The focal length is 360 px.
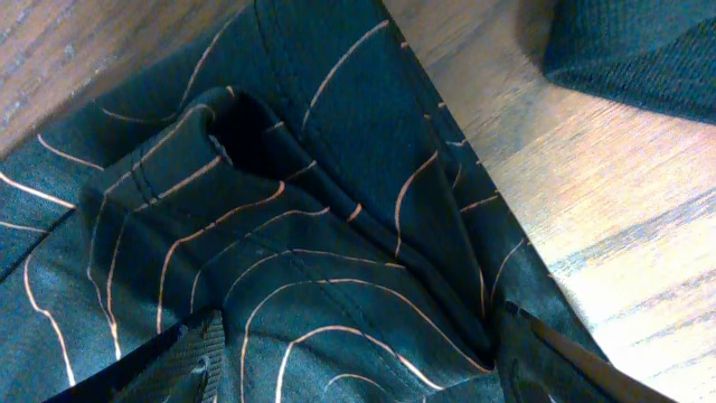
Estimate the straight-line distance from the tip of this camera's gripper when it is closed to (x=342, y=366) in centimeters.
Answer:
1.2

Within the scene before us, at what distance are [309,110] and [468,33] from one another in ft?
0.13

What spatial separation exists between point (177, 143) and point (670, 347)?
0.14 m

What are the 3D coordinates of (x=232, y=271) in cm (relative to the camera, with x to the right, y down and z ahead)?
(-3.0, 1.8, 8.9)

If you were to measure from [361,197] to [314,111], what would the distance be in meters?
0.02

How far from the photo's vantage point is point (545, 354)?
0.07m

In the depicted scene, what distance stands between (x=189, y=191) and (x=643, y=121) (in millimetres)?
107

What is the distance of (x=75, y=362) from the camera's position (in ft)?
0.34

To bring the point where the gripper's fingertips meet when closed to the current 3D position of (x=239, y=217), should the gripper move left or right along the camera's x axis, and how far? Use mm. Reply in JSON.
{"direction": "left", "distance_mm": 26}

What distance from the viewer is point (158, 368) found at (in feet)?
0.22

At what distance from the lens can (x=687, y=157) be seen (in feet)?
0.29

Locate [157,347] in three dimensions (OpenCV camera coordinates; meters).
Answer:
(-0.039, 0.029, 0.070)

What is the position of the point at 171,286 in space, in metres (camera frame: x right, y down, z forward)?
(-0.046, 0.022, 0.091)

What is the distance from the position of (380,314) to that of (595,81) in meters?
0.07

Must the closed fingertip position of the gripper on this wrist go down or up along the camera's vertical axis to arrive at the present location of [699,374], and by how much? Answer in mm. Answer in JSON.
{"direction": "down", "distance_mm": 18}

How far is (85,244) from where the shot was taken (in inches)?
3.59

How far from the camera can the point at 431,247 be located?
0.09 m

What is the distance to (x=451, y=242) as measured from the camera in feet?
0.28

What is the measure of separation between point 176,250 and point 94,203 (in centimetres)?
2.3

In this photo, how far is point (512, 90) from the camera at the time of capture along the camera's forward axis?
82 millimetres

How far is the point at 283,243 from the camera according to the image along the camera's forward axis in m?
0.09

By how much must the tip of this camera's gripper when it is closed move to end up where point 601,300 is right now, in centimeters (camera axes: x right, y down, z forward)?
(6.9, -0.7, 0.6)

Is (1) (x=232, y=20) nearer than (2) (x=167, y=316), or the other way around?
(1) (x=232, y=20)
